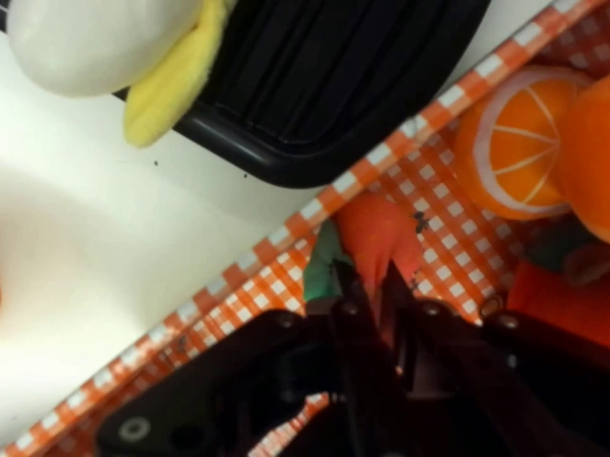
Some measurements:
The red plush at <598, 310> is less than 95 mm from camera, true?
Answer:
No
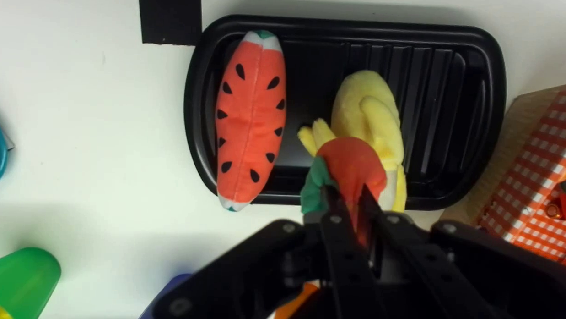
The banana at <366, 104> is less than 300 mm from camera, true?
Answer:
Yes
